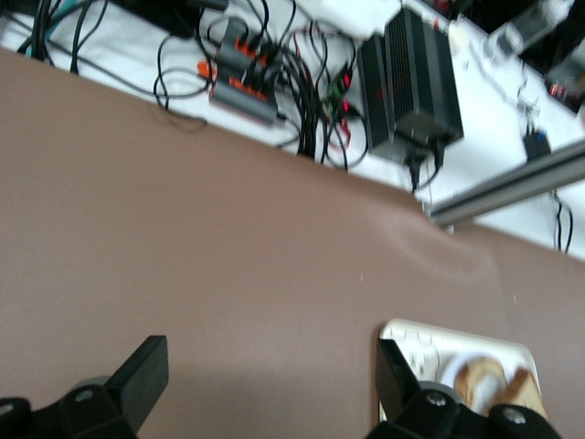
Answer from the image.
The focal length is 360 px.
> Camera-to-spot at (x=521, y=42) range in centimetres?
approximately 95.8 centimeters
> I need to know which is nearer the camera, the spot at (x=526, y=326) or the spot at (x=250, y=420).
the spot at (x=250, y=420)
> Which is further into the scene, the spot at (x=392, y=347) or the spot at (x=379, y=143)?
the spot at (x=379, y=143)
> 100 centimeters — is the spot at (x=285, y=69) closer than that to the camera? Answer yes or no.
yes
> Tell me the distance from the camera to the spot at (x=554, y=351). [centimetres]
approximately 72.1 centimeters
